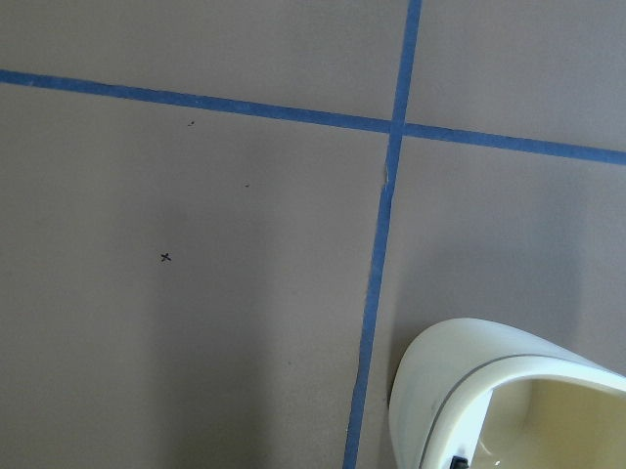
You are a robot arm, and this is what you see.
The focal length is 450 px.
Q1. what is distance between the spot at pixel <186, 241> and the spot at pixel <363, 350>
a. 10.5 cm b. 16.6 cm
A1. b

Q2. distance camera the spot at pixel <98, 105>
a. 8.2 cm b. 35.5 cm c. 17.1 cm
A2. b

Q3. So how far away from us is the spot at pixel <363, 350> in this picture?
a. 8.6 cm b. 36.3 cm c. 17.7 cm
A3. b

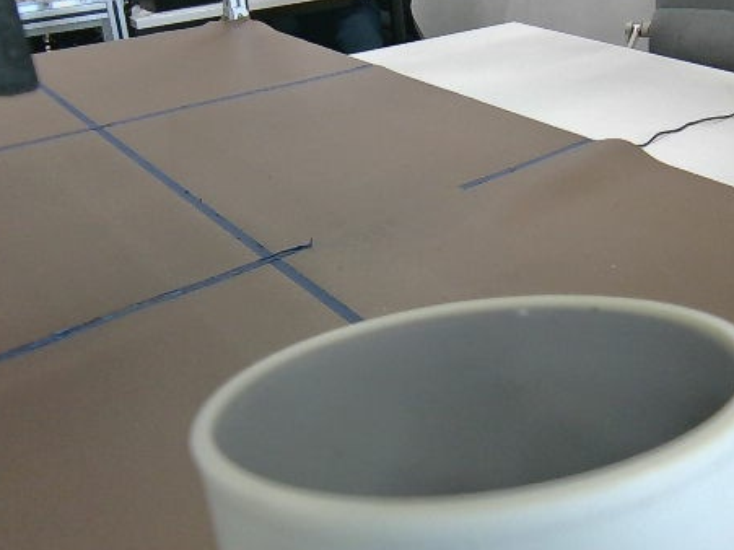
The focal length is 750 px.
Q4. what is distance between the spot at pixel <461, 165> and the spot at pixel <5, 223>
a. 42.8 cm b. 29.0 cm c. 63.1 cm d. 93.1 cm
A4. a

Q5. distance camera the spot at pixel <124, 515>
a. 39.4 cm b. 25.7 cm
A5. a

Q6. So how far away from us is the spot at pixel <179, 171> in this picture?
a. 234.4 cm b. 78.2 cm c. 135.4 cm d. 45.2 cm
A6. b

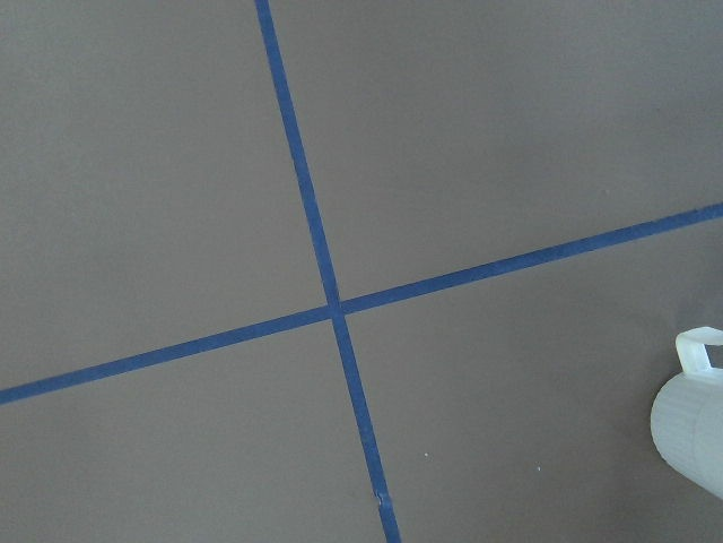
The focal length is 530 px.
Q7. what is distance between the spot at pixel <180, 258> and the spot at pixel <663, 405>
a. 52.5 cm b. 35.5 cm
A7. b

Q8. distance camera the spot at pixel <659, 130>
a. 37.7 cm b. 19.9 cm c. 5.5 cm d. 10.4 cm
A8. a

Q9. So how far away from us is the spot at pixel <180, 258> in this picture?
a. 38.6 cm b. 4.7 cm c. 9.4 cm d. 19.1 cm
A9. a

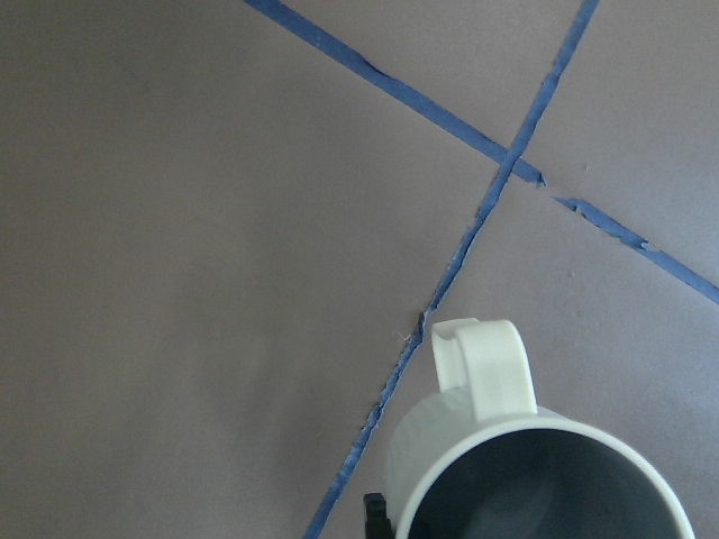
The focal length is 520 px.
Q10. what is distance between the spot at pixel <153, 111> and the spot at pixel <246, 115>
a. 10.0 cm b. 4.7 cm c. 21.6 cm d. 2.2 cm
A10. b

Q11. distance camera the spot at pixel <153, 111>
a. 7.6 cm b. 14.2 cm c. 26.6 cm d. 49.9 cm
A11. c

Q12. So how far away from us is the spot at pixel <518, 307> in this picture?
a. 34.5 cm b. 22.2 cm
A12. a

